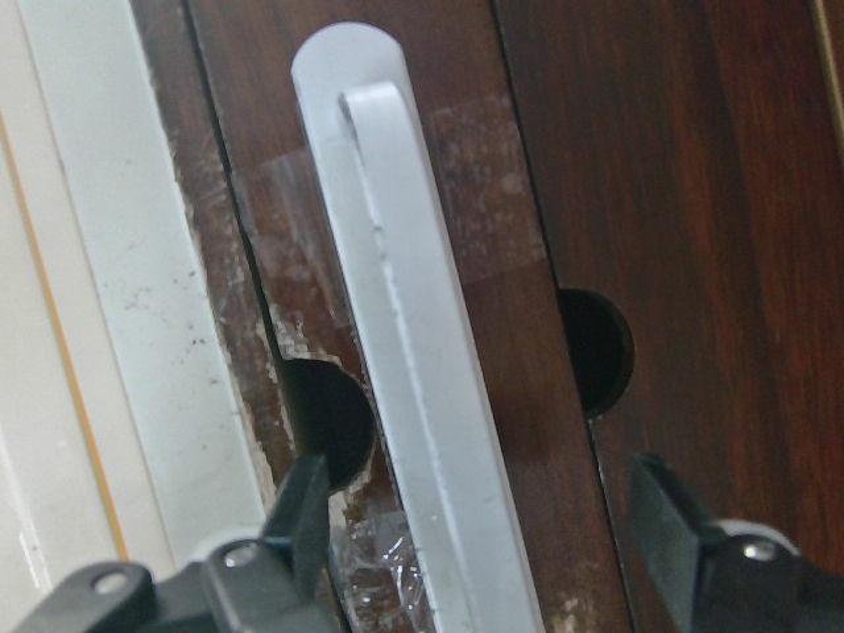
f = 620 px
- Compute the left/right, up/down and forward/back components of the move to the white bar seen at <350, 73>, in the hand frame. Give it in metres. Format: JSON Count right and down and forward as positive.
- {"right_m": -0.033, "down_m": -0.098, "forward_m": 0.016}
